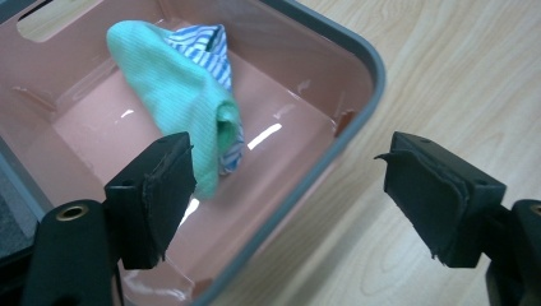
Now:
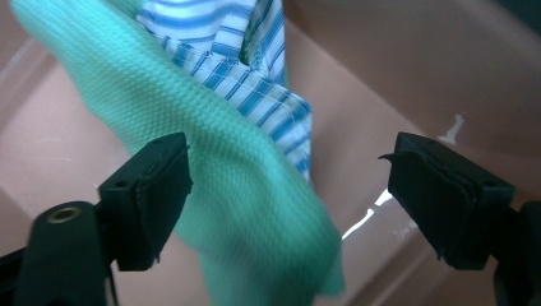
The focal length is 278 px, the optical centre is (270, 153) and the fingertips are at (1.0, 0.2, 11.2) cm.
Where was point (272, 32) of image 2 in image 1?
[221, 47]
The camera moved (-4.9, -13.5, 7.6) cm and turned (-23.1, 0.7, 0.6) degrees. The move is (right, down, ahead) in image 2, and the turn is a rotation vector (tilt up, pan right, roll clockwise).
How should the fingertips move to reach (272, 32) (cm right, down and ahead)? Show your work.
Same point in image 1: (221, 47)
Lens distortion: small
Corrected for the turn = (221, 47) rotated by (23.1, -0.7, -0.6) degrees = (200, -115)
Disparity in y = -115 - 32 = -147 px
Pixels from centre = -115 - 153 = -268 px
Depth = (focal length * move down - pixels from centre * move ahead) / disparity = (278 * (-13.5) - (-268) * 7.6) / (-147) = (-3753 - (-2036.8)) / (-147) = -1716.2 / (-147) = 11.7 cm
Right of the camera = (x - centre x) * depth / focal length = (272 - 270) * 11.7 / 278 = 0.1 cm
Down from the camera = (y - centre y) * depth / focal length = (32 - 153) * 11.7 / 278 = -5.1 cm
From the fingertips = (right, down, depth) - fingertips = (0.1, -5.1, 11.7) - (1.0, 0.2, 11.2) = (-0.9, -5.3, 0.5) cm
Would the fingertips close on that exact spot? no
